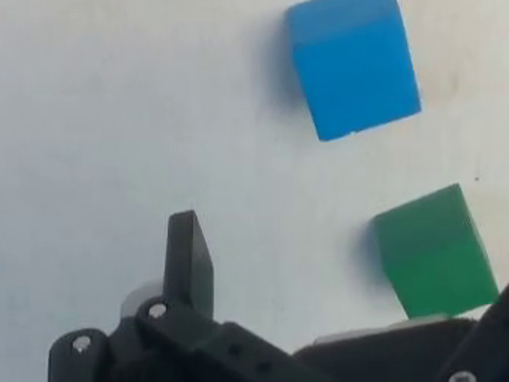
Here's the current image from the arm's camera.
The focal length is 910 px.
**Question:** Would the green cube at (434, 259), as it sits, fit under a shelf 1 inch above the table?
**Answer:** no

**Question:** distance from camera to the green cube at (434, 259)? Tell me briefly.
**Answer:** 18.8 inches, roughly.

